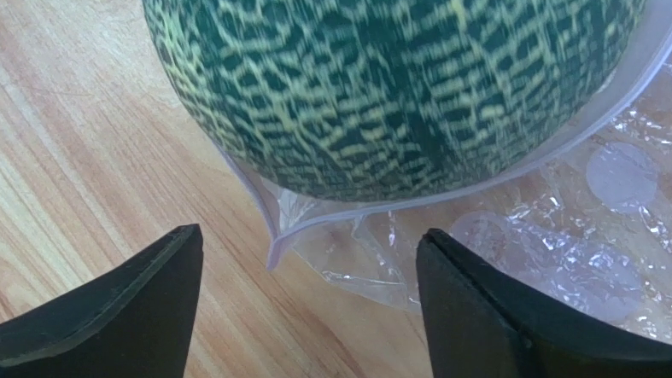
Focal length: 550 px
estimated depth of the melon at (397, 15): 87 millimeters
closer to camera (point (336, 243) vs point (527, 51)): Point (527, 51)
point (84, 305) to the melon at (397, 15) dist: 72 millimeters
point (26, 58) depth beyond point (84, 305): 100 millimeters
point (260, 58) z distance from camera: 95 millimeters
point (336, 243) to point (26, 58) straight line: 133 millimeters
